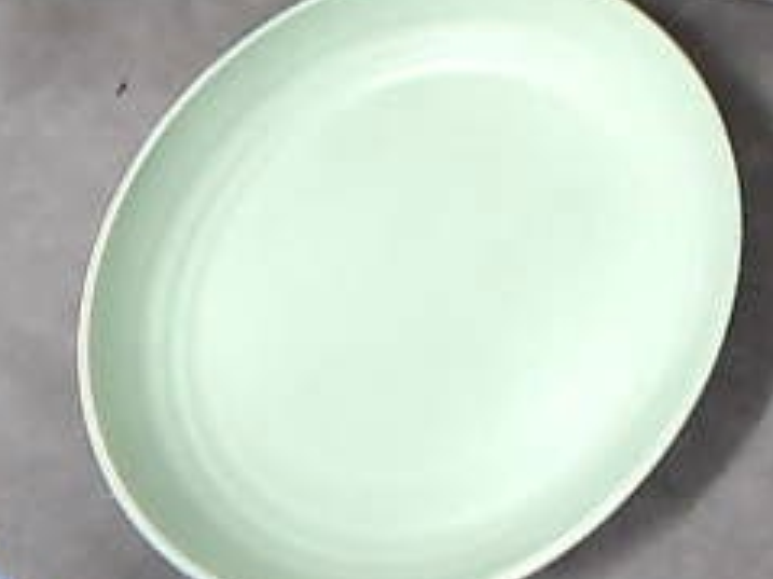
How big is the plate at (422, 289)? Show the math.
True size ≈ 19.9 cm
Edges: (177, 570), (641, 13)
Size in the image = √((641 - 177)² + (570 - 13)²) = 725 px
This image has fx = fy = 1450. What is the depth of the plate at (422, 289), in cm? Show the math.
Distance from the camera = focal length × true size / size in the image = 1450 × 19.9 / 725 = 39.8 cm
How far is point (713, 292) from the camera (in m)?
0.373
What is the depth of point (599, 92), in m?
0.419
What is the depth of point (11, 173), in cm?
51.7
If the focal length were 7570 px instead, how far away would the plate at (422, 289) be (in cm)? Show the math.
Distance from the camera = focal length × true size / size in the image = 7570 × 19.9 / 725 = 207.8 cm
